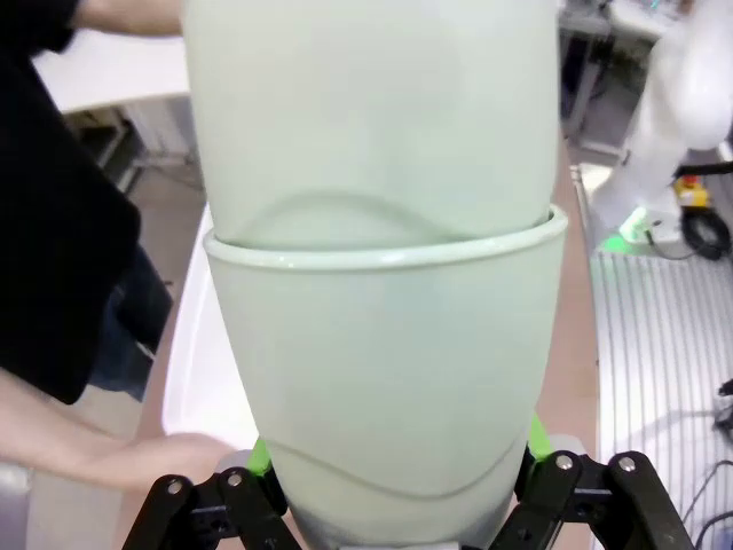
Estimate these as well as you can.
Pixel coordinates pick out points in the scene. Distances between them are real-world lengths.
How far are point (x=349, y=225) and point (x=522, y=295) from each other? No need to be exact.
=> 0.03 m.
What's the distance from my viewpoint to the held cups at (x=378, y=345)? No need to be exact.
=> 0.06 m.
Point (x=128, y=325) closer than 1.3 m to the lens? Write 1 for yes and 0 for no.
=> 1
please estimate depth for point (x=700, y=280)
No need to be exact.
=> 0.70 m.
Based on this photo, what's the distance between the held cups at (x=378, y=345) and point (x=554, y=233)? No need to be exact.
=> 0.04 m.
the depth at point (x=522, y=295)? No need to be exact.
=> 0.07 m.
